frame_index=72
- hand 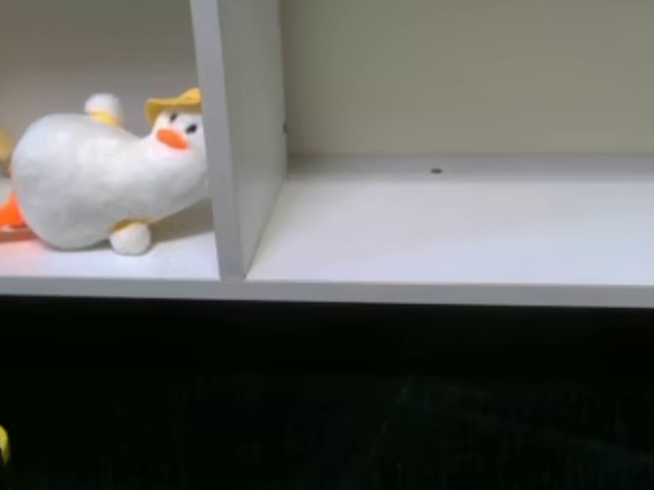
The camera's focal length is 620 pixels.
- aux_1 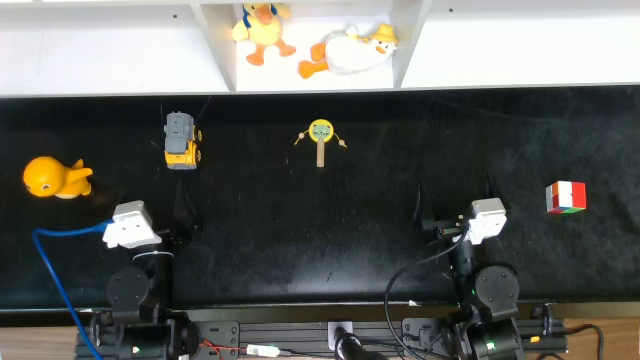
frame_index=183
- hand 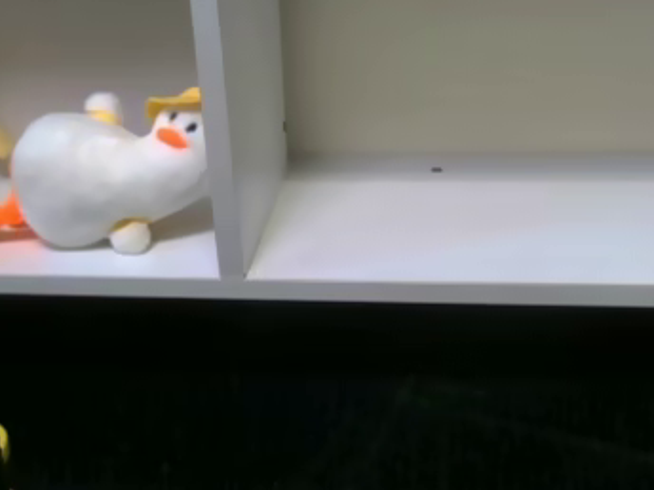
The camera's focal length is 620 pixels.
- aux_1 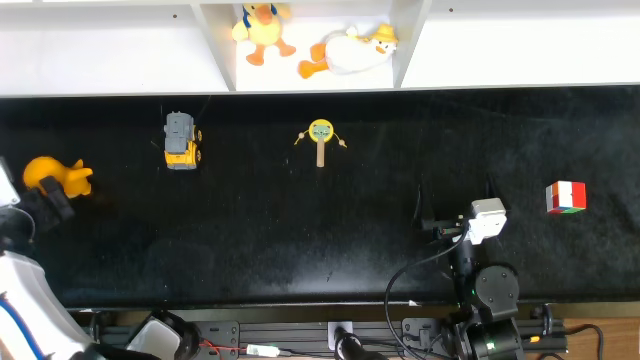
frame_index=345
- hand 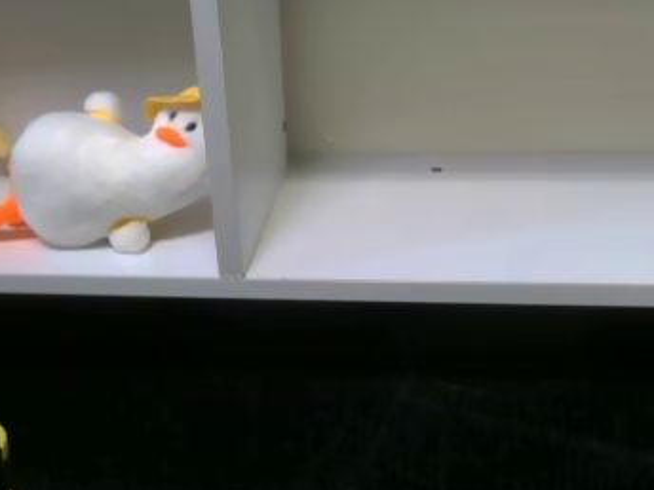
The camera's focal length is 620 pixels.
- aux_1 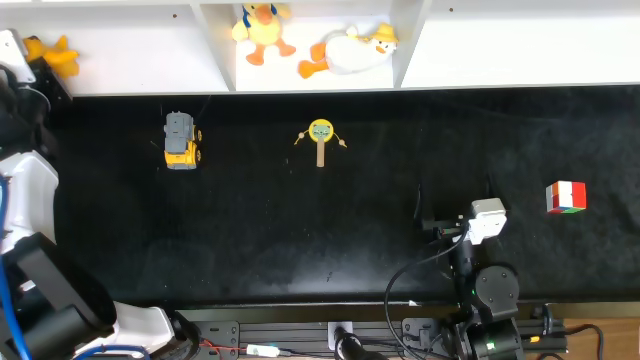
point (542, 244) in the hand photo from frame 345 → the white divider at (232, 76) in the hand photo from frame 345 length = 0.190m
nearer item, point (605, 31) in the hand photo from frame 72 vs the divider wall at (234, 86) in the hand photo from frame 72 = the divider wall at (234, 86) in the hand photo from frame 72
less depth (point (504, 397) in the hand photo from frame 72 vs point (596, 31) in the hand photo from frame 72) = point (504, 397) in the hand photo from frame 72
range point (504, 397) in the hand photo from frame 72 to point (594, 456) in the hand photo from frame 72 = 0.057m
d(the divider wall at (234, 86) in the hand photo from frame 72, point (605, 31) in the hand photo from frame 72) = 0.296m
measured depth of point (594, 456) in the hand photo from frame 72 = 0.327m
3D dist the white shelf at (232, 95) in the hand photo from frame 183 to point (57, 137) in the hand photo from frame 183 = 0.107m
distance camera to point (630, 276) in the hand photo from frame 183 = 0.317m
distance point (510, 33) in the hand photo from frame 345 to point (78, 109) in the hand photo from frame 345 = 0.321m
